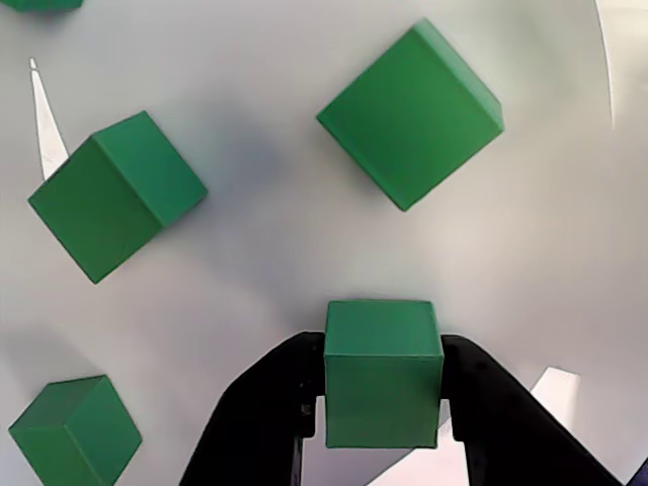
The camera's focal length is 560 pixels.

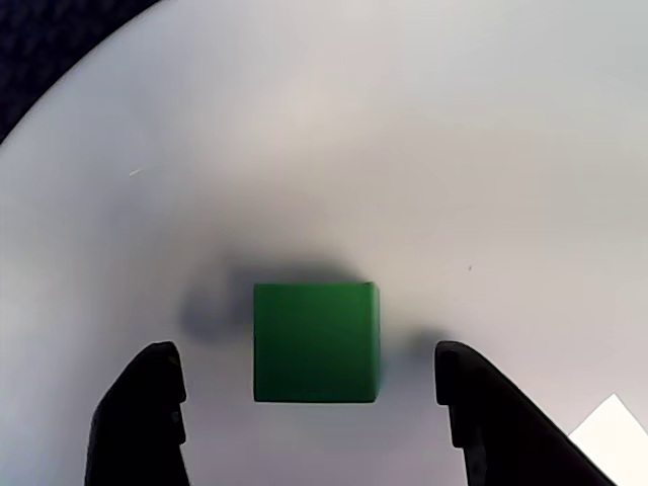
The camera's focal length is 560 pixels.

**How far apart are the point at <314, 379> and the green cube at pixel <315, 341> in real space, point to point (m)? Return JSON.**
{"value_m": 0.006}

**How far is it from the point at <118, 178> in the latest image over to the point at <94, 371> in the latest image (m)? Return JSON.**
{"value_m": 0.044}

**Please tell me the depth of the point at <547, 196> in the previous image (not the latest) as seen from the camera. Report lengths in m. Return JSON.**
{"value_m": 0.096}

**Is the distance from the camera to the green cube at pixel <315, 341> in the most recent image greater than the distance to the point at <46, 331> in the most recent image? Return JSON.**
{"value": false}

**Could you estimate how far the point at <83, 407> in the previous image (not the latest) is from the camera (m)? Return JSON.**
{"value_m": 0.115}

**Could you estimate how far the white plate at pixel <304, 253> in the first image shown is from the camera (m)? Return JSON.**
{"value_m": 0.110}

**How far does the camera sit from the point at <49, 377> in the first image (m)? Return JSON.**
{"value_m": 0.143}

